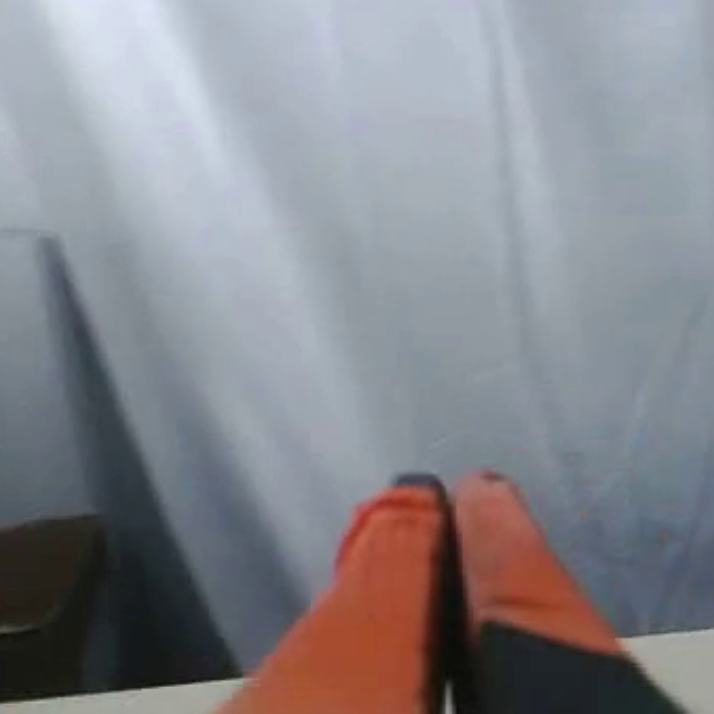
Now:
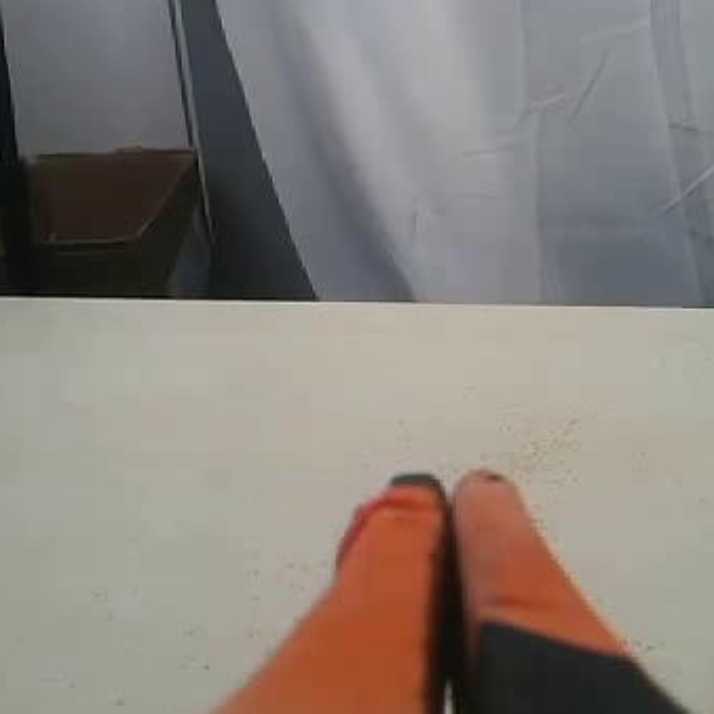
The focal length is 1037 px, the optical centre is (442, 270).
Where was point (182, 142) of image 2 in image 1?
[84, 506]
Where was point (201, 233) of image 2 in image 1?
[111, 602]
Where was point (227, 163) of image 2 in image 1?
[135, 527]
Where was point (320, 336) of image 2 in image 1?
out of view
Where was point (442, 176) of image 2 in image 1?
[348, 525]
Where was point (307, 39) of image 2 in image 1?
[208, 410]
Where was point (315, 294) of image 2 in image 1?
[232, 659]
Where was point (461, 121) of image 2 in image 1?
[361, 471]
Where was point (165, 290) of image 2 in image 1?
[75, 673]
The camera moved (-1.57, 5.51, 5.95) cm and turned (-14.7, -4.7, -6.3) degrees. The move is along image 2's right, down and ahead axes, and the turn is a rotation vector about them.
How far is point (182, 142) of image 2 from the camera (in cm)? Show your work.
In image 1: (84, 506)
Lens distortion: small
Corrected for the turn = (84, 506) rotated by (14.7, 4.7, 6.3) degrees = (175, 200)
Parallax in y = 200 - 142 = 58 px
Pixels from centre = 200 - 270 = -70 px
Depth = (focal length * move down - pixels from centre * move ahead) / parallax = (1037 * 5.51 - (-70) * 5.95) / 58 = (5713.87 - (-416.5)) / 58 = 6130.37 / 58 = 105.7 cm
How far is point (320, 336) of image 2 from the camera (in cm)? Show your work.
In image 1: out of view, so can't triangulate
Depth: about 68.7 cm
